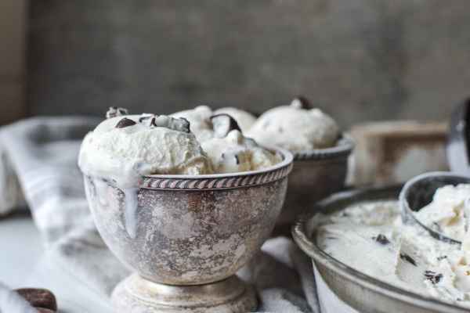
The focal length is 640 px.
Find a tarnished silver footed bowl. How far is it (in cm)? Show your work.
Location: (313, 180)
Opposite edges: (274, 231), (347, 139)
Size in pixels = sqrt((347 - 274)^2 + (231 - 139)^2) = 117 px
Physical size ≈ 6.7 cm
Distance from the camera = focal length * physical size / size in pixels = 640 * 6.7 / 117 = 36.6 cm
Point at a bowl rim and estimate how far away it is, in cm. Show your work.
Location: (222, 178)
Opposite edges: (139, 187), (292, 165)
Size in pixels = sqrt((292 - 139)^2 + (187 - 165)^2) = 155 px
Physical size ≈ 6.4 cm
Distance from the camera = focal length * physical size / size in pixels = 640 * 6.4 / 155 = 26.4 cm
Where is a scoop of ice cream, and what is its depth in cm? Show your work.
Location: (141, 149)
Opposite edges: (80, 150), (200, 147)
Size in pixels = sqrt((200 - 80)^2 + (150 - 147)^2) = 120 px
Physical size ≈ 5.2 cm
Distance from the camera = focal length * physical size / size in pixels = 640 * 5.2 / 120 = 27.7 cm
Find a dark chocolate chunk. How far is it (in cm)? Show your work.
Location: (223, 124)
Opposite edges: (210, 122), (239, 127)
Size in pixels = sqrt((239 - 210)^2 + (127 - 122)^2) = 29 px
Physical size ≈ 1.4 cm
Distance from the camera = focal length * physical size / size in pixels = 640 * 1.4 / 29 = 30.9 cm
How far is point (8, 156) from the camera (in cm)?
45.8
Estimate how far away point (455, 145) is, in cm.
39.4
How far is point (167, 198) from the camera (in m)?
0.263
